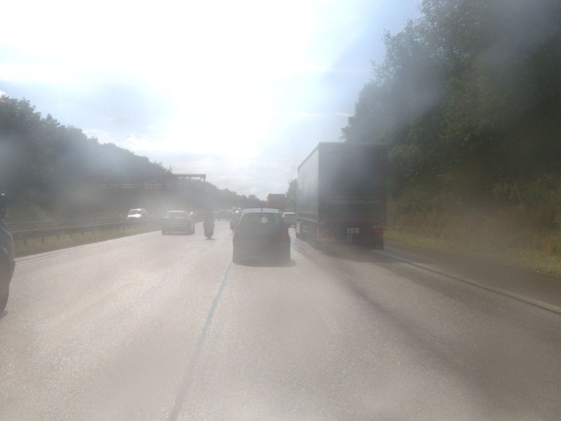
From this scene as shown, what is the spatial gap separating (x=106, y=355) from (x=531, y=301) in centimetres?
764

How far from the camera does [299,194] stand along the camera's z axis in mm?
37609

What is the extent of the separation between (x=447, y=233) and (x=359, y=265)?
2018 centimetres

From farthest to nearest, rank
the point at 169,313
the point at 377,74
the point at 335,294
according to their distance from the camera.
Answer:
1. the point at 377,74
2. the point at 335,294
3. the point at 169,313

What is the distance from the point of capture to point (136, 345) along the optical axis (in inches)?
294

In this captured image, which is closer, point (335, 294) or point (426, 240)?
point (335, 294)

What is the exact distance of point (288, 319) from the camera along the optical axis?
9.38 meters

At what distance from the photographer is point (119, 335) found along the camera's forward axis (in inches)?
312

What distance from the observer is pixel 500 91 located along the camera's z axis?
103 feet

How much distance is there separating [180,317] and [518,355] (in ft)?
15.2

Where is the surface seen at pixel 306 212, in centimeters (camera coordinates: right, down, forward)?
(123, 7, 3131)

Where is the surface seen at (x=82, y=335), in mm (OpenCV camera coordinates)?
(-2410, 1449, 7880)

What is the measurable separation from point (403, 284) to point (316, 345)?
696cm

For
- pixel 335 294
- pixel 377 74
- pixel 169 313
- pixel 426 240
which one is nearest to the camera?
pixel 169 313

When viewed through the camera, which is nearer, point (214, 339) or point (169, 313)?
point (214, 339)

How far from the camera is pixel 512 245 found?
28071 millimetres

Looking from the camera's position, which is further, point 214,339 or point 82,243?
point 82,243

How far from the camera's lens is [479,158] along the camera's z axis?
4633 cm

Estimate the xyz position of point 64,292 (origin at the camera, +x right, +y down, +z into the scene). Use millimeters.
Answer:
(-4103, 1471, 12221)

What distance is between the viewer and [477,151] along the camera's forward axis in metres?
40.4

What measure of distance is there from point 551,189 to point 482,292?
16738 mm

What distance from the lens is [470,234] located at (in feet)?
109

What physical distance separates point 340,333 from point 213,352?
194 centimetres
